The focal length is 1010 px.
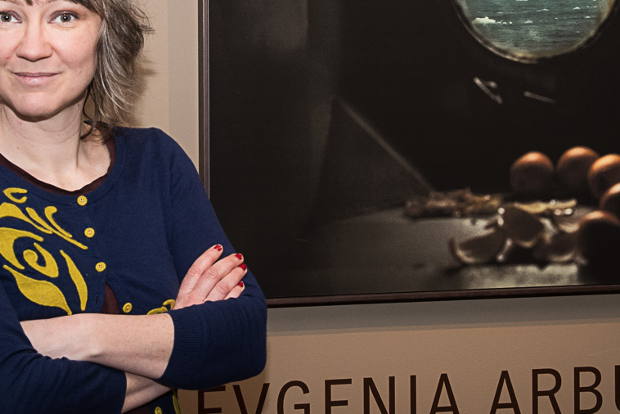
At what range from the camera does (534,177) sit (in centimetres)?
241

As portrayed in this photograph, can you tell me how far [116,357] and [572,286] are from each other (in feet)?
4.48

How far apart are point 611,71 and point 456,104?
15.5 inches

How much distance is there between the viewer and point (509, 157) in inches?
94.4

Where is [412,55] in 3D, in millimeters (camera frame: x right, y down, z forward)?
(240, -354, 2344)

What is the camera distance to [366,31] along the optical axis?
2320mm

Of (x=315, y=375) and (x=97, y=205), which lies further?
(x=315, y=375)

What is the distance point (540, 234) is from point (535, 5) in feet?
1.79

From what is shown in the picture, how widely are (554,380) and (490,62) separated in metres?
0.80

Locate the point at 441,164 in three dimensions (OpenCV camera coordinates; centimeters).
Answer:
(31, -10, 237)

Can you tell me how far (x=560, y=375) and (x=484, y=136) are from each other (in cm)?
64

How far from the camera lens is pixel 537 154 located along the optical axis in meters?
2.41

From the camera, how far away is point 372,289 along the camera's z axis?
2366mm

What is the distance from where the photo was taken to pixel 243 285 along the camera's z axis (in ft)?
5.42

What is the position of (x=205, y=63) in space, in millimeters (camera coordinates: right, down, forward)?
(-234, -322, 2247)

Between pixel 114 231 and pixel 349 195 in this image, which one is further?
pixel 349 195

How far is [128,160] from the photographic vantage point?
1632 mm

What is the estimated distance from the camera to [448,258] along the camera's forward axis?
2392 millimetres

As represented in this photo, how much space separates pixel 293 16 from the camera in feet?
7.50

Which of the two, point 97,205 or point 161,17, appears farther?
point 161,17

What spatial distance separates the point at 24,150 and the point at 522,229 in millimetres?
1297
